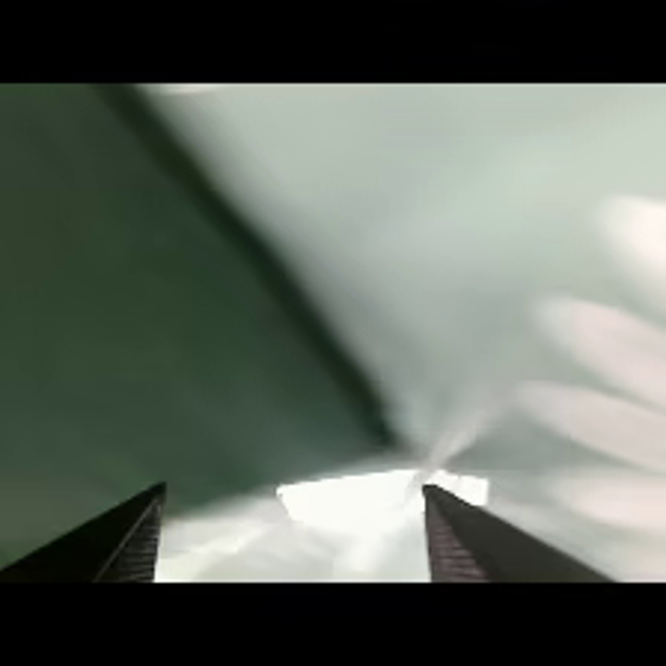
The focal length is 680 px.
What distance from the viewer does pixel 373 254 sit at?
0.161 m

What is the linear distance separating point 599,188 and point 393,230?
0.144 feet

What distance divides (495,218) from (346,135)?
0.123ft

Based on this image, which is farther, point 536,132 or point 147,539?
point 147,539

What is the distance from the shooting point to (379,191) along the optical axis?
0.153 meters

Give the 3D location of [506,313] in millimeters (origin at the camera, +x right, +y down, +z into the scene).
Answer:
(49, -13, 153)

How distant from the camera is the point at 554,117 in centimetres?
12.5

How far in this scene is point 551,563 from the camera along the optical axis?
0.456ft

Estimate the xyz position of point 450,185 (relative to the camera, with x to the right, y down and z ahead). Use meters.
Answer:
(0.034, -0.039, 0.143)

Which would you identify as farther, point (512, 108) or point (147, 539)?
point (147, 539)

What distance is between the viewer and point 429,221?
0.490 ft

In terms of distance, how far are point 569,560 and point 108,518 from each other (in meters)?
0.105

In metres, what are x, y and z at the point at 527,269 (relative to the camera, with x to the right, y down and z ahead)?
(0.050, -0.021, 0.144)

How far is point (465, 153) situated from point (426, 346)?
5.0 cm

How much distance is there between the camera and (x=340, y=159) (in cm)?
15.4

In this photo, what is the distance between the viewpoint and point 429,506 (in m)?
0.186

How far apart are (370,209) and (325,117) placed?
0.074 ft

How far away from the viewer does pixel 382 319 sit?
0.569ft

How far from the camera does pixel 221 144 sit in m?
0.171

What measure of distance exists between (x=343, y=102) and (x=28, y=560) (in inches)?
4.60
